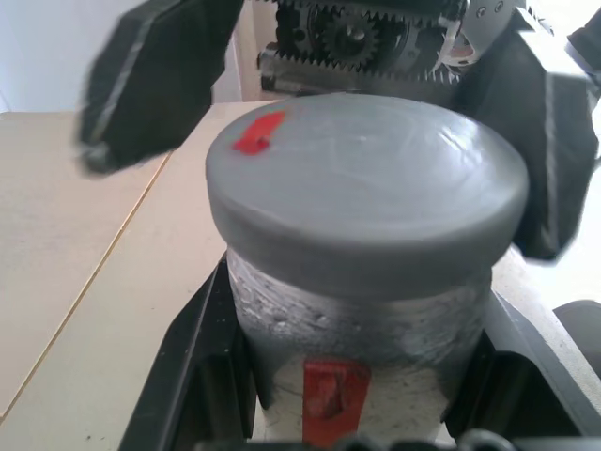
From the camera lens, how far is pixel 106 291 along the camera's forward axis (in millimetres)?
315

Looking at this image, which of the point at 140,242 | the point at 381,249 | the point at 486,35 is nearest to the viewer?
the point at 381,249

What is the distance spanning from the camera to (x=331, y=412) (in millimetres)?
61

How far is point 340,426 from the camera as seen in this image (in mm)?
63

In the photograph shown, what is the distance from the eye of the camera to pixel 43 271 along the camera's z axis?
13.33 inches

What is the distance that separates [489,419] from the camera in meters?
0.064

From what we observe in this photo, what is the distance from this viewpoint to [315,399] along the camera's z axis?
6.1 cm

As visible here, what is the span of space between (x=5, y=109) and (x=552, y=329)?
964 mm

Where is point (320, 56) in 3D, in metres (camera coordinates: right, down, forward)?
(0.005, -0.047, 0.101)

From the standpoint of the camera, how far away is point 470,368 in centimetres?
6.5

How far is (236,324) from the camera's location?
0.063 m

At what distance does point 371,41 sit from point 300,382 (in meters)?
0.086

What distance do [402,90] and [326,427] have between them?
84mm

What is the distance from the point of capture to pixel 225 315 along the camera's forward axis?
0.212ft

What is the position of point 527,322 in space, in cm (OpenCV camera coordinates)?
(4.0, 1.7, 6.5)

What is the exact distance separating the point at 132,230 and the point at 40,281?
0.092 m

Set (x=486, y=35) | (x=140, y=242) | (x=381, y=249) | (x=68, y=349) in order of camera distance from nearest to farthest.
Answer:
(x=381, y=249), (x=486, y=35), (x=68, y=349), (x=140, y=242)

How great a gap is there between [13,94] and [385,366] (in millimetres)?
971

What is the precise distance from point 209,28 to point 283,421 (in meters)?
0.080

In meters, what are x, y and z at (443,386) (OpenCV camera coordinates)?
(0.024, 0.027, 0.062)

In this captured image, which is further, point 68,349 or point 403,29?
point 68,349

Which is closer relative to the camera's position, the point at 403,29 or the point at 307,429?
the point at 307,429
